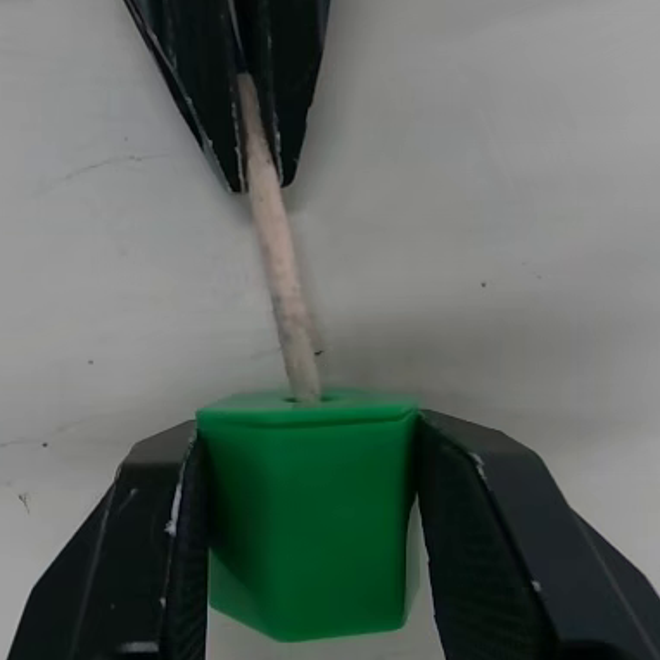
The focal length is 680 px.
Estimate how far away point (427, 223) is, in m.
0.106
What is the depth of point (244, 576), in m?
0.090
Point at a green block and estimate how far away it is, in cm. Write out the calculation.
Location: (311, 479)
Endpoints: (307, 406), (316, 637)
Size in pixels = √((316 - 307)² + (637 - 406)²) = 231 px
True size ≈ 3.1 cm
Depth = focal length × true size / size in pixels = 680 × 3.1 / 231 = 9.1 cm
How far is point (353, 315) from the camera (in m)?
0.105
